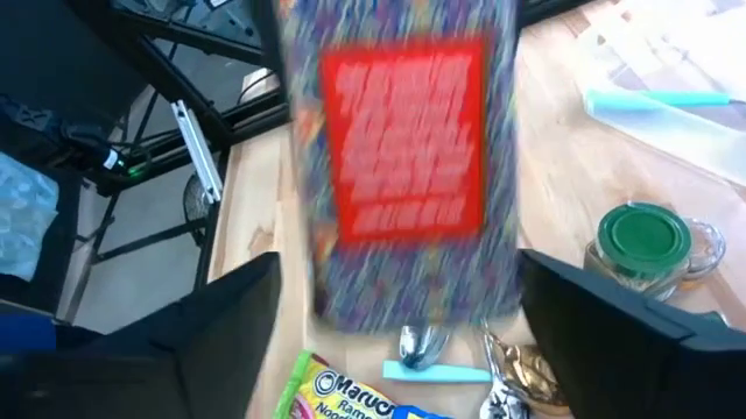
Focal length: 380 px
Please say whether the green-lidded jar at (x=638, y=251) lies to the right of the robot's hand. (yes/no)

Yes

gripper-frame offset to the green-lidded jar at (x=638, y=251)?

Right: 13.8 cm / down: 4.2 cm / forward: 9.3 cm

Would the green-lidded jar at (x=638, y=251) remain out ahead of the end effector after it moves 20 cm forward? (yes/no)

No

